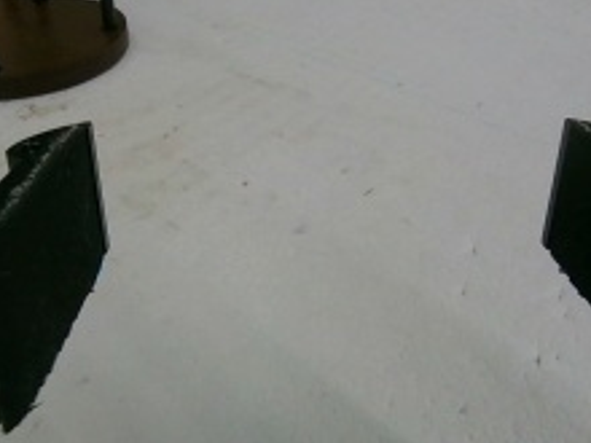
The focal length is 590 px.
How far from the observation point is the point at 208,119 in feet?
0.81

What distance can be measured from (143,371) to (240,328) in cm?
2.8

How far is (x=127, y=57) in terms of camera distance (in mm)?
290

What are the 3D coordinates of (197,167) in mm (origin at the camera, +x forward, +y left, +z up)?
(219, 37, 20)

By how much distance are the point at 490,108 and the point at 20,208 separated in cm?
22.7

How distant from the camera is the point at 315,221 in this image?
0.649 feet

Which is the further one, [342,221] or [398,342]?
[342,221]

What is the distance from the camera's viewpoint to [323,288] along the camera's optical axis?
6.88 inches

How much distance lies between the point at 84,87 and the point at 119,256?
0.12 metres

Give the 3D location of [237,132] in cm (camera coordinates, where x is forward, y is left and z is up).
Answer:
(23.9, 2.4, 3.7)

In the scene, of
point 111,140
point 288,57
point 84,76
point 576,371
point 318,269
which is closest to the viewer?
point 576,371

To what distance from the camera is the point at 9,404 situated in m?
0.07

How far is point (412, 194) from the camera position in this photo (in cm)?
21.1

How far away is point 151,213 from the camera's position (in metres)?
0.20

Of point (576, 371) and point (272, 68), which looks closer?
point (576, 371)

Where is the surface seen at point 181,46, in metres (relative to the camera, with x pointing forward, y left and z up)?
(0.301, 0.060, 0.092)

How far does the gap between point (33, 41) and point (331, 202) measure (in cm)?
17.9

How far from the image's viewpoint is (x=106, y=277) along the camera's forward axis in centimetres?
17.5

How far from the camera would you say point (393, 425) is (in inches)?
5.59

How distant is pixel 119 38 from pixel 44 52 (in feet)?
0.12

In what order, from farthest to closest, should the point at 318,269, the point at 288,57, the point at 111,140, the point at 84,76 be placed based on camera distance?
the point at 288,57, the point at 84,76, the point at 111,140, the point at 318,269

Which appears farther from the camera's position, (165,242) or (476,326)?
(165,242)

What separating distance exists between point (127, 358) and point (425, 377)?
0.08 metres
